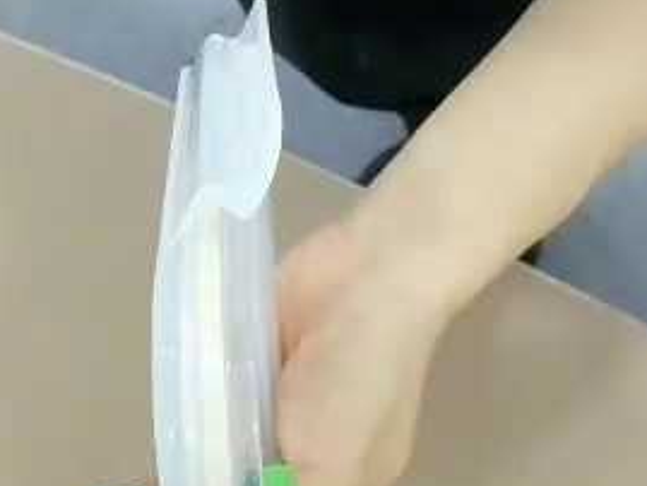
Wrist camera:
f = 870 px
Input: distance camera the surface at <15, 467>
I need it in centimeters. Return JSON.
Output: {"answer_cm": 49.5}
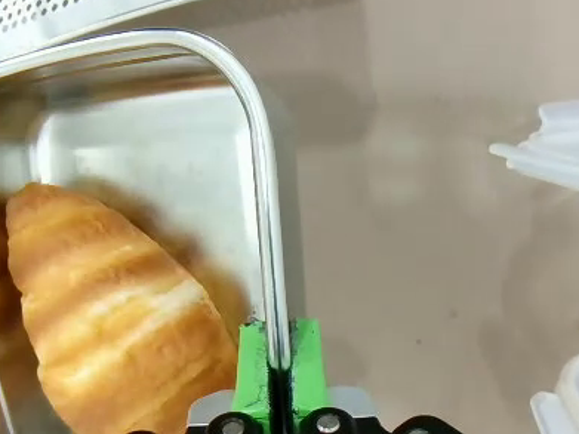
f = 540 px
Input: distance camera the surface at <524, 251>
I need it in centimeters. Return JSON.
Output: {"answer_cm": 28.7}
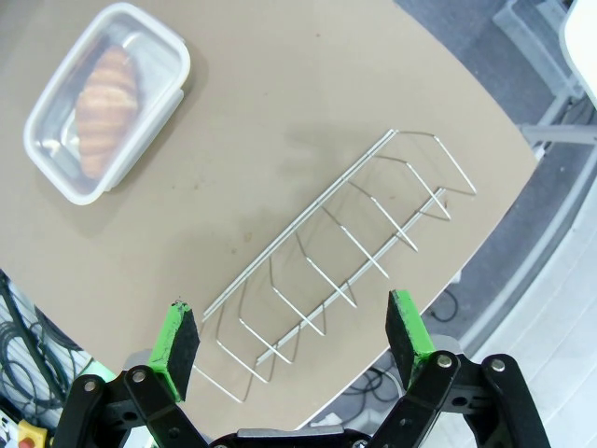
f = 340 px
Input: distance camera the surface at <116, 314>
I need it in centimeters. Return JSON.
Output: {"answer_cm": 38.4}
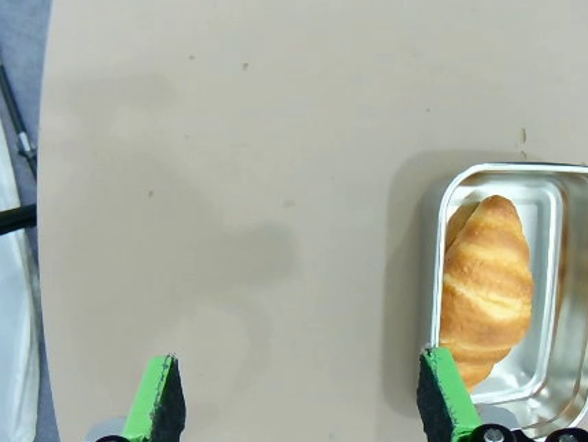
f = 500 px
Input: distance camera the table near <247, 118>
I need it in centimeters. Return JSON.
Output: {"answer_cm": 29.3}
